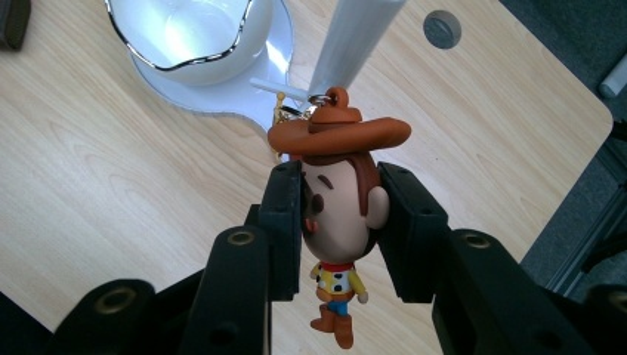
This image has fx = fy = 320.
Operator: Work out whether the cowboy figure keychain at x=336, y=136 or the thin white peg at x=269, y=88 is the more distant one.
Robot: That would be the thin white peg.
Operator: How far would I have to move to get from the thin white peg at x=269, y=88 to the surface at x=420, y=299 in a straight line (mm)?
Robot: roughly 182 millimetres
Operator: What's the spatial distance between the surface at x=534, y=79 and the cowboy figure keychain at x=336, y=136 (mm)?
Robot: It comes to 429 millimetres.
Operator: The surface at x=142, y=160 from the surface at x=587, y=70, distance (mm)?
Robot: About 1584 millimetres, straight-line.
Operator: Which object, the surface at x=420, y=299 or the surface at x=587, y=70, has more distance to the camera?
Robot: I'd go with the surface at x=587, y=70.
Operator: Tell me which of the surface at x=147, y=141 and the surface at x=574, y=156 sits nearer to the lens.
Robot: The surface at x=147, y=141.
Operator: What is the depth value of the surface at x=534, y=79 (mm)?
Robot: 401 millimetres from the camera.
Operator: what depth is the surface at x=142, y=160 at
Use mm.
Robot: The depth is 322 millimetres.
